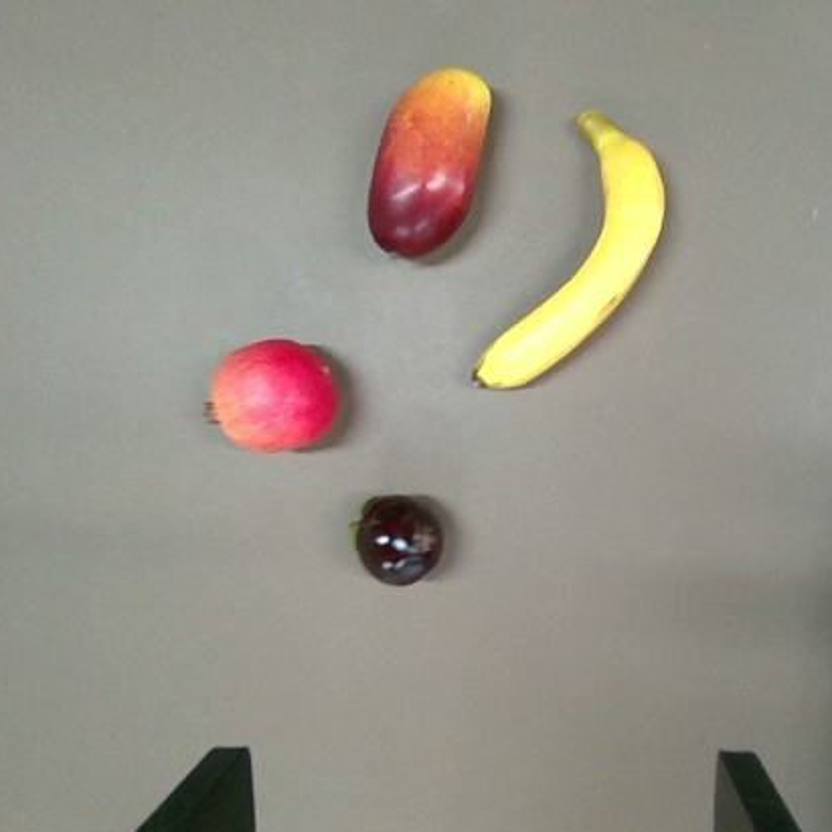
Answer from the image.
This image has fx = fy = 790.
In a horizontally flipped copy of this photo, is the banana to the left or right of the pinkish-red round fruit at pixel (x=272, y=403)?
left
Suppose a caption reads 'the banana appears on the right side of the pinkish-red round fruit at pixel (x=272, y=403)'. Is the caption in error?
no
